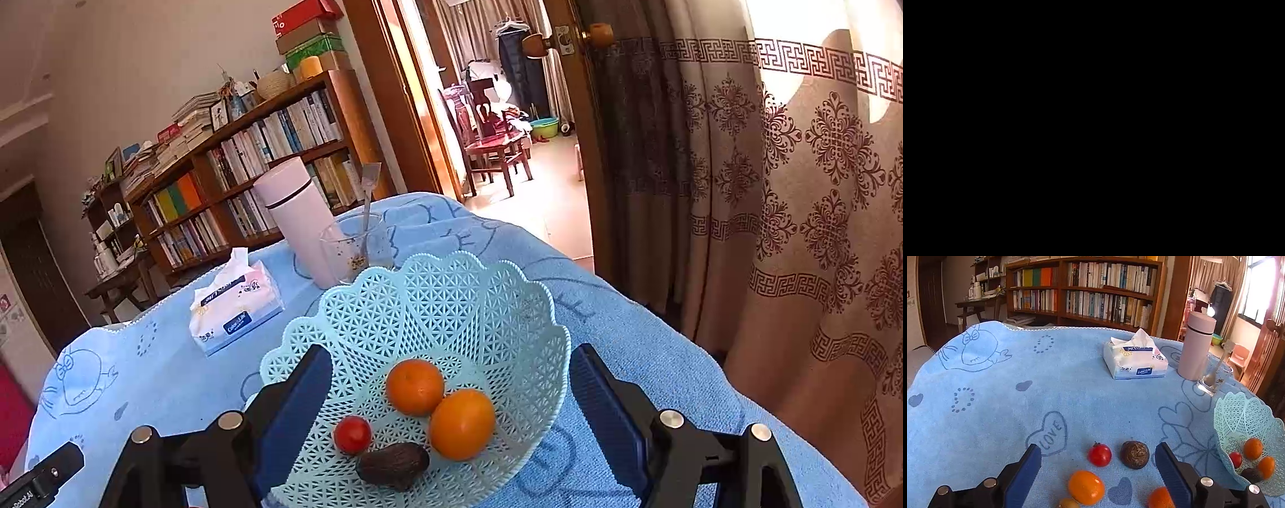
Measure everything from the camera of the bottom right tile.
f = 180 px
> How far should the jaws open to grab the cherry tomato at (x=1099, y=455)? Roughly is fine. Say it as you would aloud.
one inch
> Estimate, in the real 3D scene, the distance from the pink flask at (x=1195, y=350) to the tissue pack at (x=1135, y=363). Roughly is fine. Say it as you would aloud.
six inches
> Compare the depth of the pink flask at (x=1195, y=350) and the cherry tomato at (x=1099, y=455). Which is farther?
the pink flask
